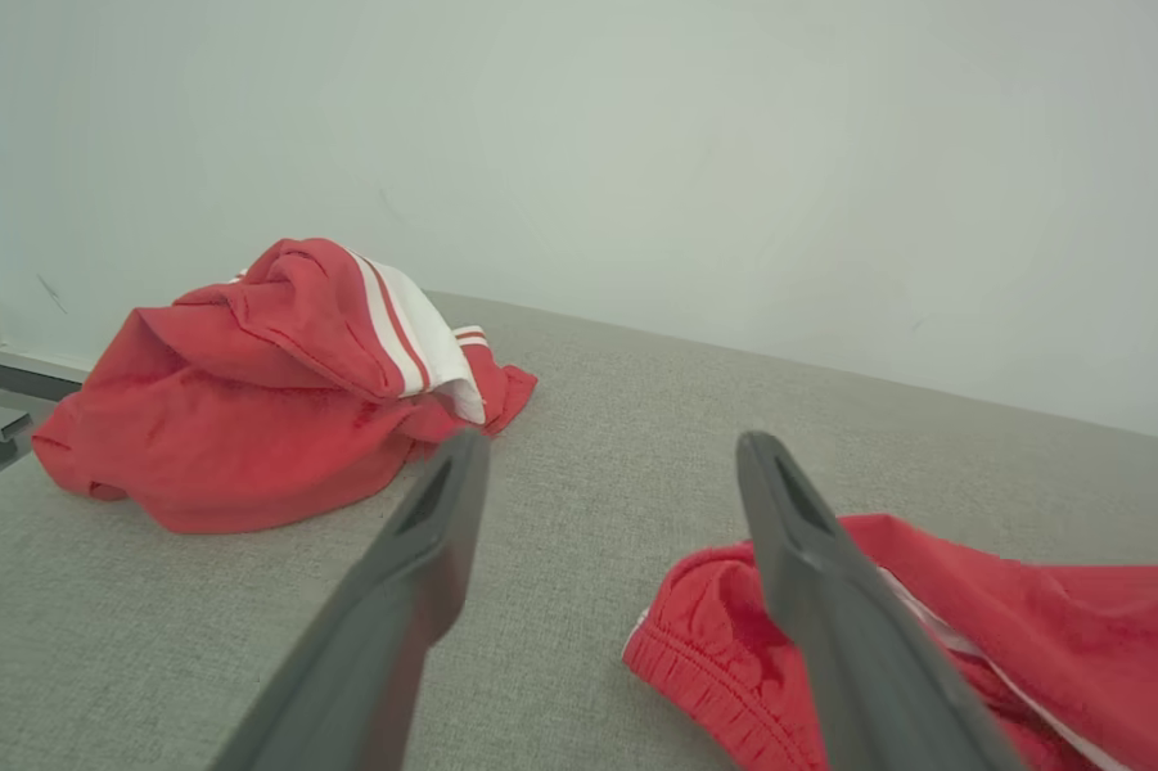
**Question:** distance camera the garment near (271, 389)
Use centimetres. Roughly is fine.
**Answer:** 24 cm

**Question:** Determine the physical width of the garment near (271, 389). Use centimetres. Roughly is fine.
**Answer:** 10 cm

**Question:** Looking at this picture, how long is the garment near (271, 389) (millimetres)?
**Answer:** 177 mm

